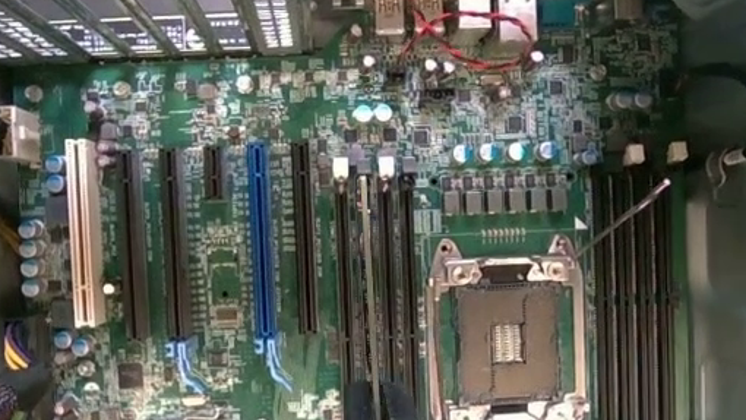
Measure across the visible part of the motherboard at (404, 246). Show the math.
True size: about 32.2 cm
Edges: (23, 279), (682, 223)
Size in the image = sqrt((682 - 23)^2 + (279 - 223)^2) = 661 px
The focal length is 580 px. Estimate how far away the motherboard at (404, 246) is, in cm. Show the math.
Distance from the camera = focal length * true size / size in the image = 580 * 32.2 / 661 = 28.3 cm
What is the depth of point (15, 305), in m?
0.277
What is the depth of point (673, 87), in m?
0.279
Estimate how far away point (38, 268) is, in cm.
26.9
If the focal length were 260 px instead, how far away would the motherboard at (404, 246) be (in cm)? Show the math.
Distance from the camera = focal length * true size / size in the image = 260 * 32.2 / 661 = 12.7 cm
